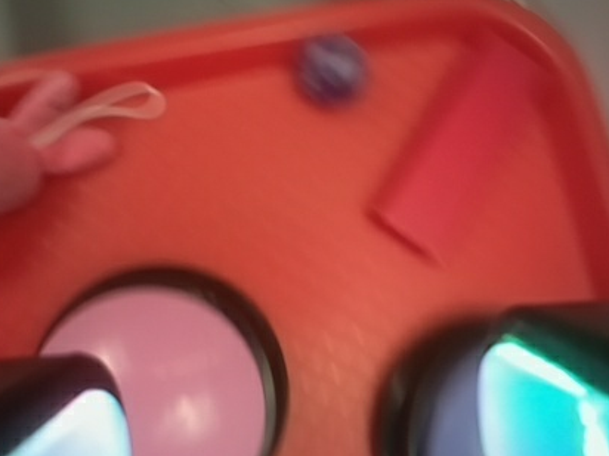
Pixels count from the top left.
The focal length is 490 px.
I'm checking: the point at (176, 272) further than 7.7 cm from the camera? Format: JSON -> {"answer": true}
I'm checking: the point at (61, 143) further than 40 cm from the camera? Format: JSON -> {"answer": false}
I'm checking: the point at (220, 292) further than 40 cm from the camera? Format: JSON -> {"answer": false}
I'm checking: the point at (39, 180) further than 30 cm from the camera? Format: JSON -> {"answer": false}
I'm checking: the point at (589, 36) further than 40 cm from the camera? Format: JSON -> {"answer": false}
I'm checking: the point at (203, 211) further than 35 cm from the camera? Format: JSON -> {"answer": false}
